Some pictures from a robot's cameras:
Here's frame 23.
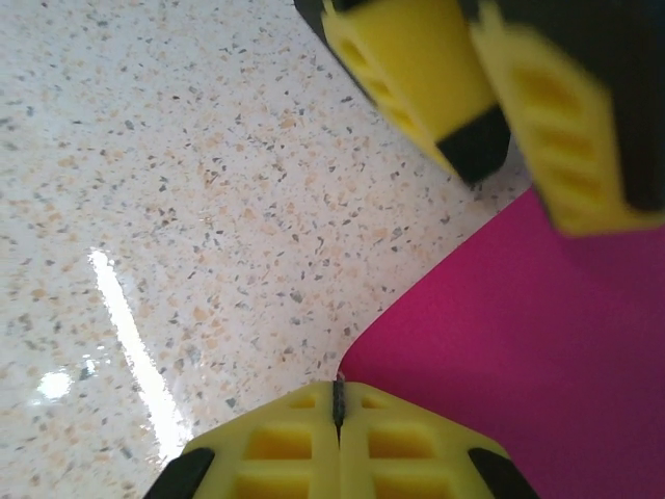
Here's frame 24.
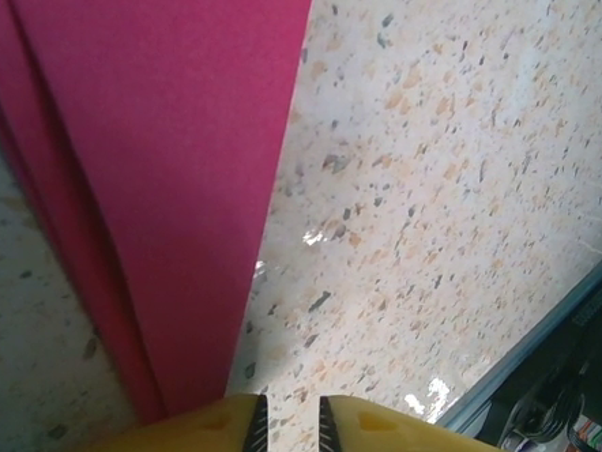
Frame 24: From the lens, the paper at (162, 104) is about 5.6 cm away.
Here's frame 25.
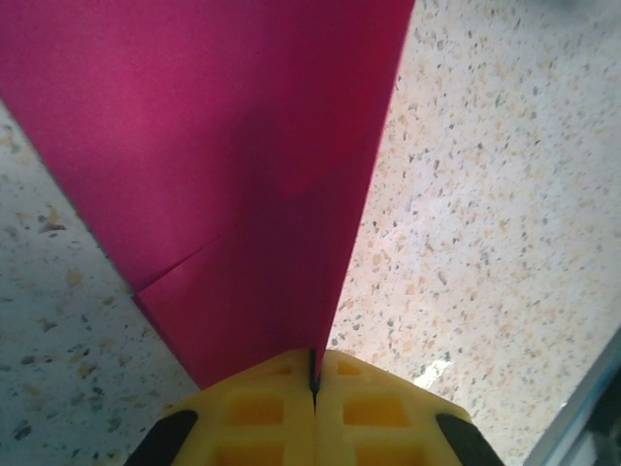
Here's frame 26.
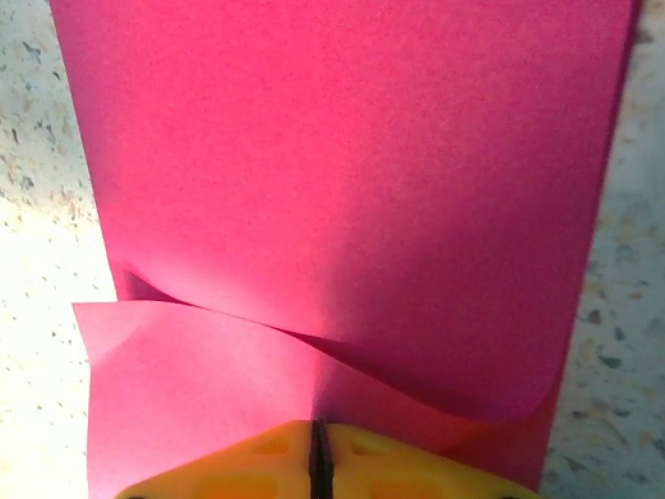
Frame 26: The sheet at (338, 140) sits 7.0 cm from the camera.
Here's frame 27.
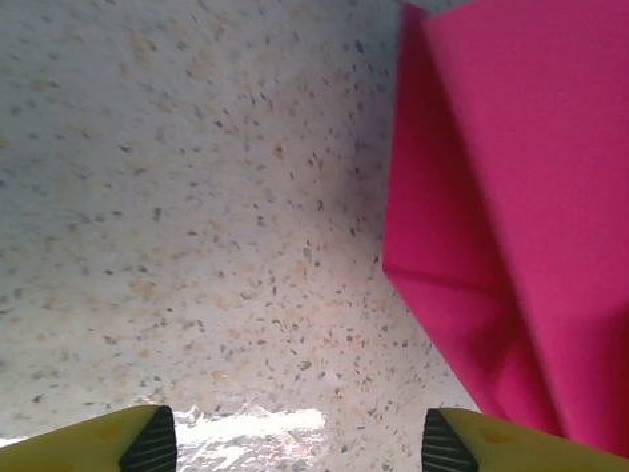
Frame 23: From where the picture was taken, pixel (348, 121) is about 15.3 cm away.
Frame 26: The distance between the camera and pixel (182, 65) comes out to 8.1 cm.
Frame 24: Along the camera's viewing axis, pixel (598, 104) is 16.7 cm out.
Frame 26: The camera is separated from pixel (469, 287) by 6.6 cm.
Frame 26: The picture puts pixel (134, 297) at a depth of 11.2 cm.
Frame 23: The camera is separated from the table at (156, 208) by 14.5 cm.
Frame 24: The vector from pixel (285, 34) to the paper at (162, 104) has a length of 1.8 cm.
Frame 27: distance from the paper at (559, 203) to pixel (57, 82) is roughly 14.4 cm
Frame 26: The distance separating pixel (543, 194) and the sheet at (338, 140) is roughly 2.8 cm.
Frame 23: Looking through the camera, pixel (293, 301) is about 13.8 cm away.
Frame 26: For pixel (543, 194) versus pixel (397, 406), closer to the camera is pixel (543, 194).
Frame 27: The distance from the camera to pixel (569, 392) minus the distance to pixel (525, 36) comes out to 2.4 cm.
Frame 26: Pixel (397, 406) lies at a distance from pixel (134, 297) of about 6.6 cm.
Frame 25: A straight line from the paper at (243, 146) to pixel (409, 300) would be 7.5 cm long.
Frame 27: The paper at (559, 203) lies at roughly 13.9 cm from the camera.
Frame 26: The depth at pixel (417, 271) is 6.9 cm.
